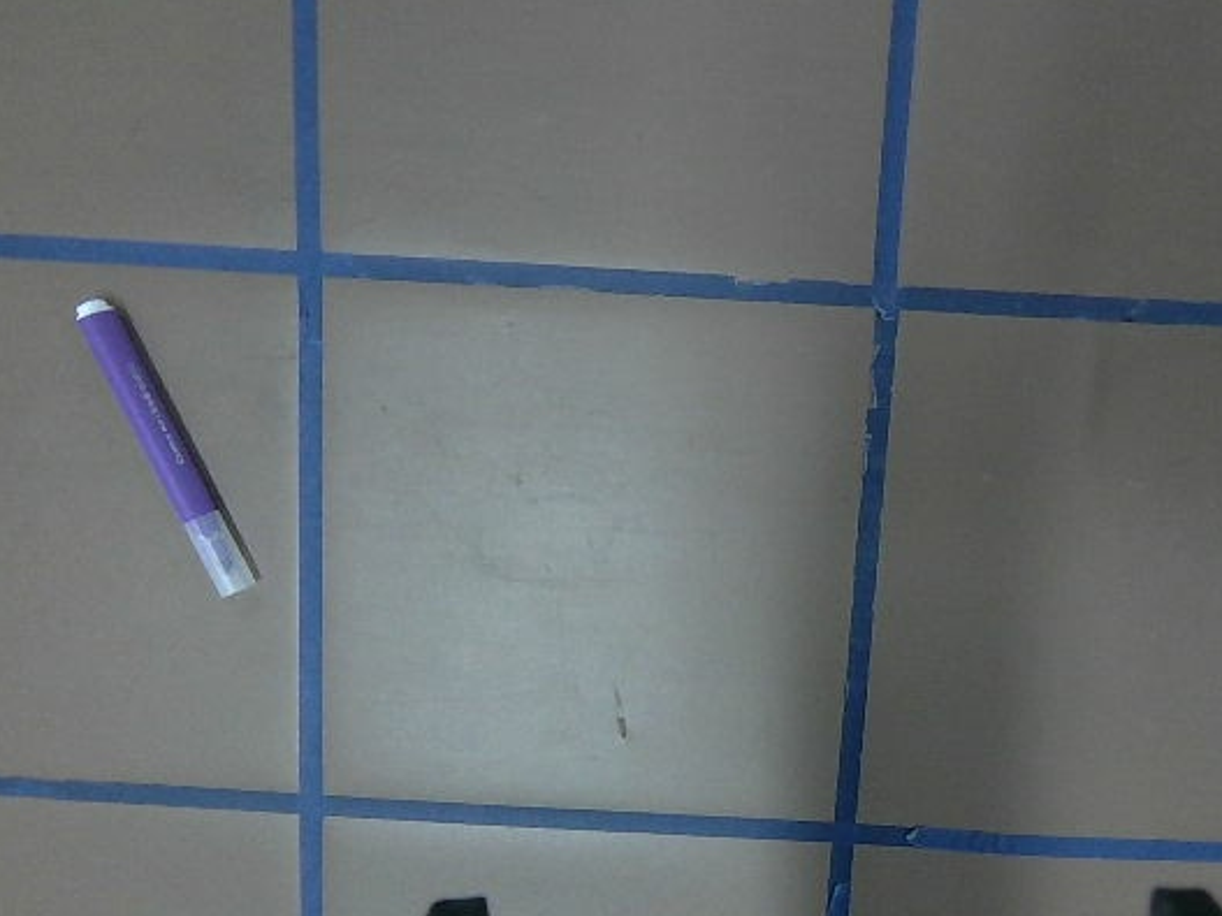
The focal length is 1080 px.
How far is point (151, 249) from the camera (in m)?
0.448
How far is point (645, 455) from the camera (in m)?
0.462
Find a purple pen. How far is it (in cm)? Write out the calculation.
Pixel: (124, 362)
Edges: (90, 299), (241, 589)
Size in the image = sqrt((241 - 90)**2 + (589 - 299)**2) = 327 px
Real size ~ 13.4 cm
Distance from the camera = focal length * real size / size in the image = 1080 * 13.4 / 327 = 44.3 cm
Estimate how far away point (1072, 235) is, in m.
0.445
